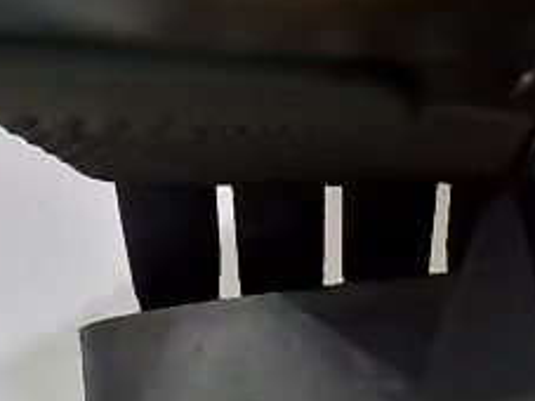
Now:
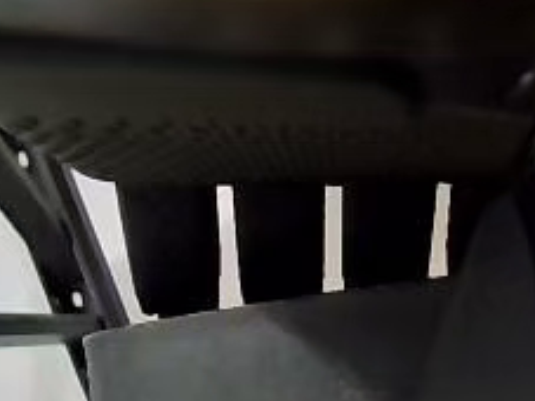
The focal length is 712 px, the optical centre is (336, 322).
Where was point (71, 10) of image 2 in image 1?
on the gripper
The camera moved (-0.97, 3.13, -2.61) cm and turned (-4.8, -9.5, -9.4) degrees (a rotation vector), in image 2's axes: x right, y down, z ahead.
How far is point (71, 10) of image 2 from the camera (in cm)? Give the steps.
Same point in image 1: it moves with the camera, so can't triangulate
Depth by eye ≈ 5.3 cm
